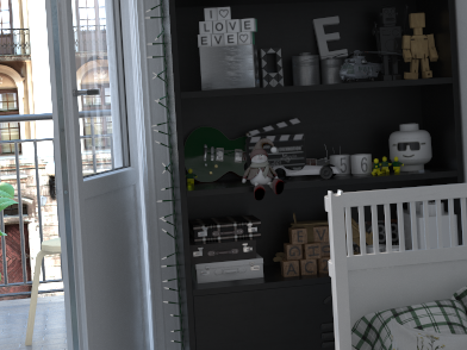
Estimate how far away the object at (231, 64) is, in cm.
334.4
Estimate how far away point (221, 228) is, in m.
3.397
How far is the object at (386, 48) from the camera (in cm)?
355.3
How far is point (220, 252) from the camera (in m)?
3.393
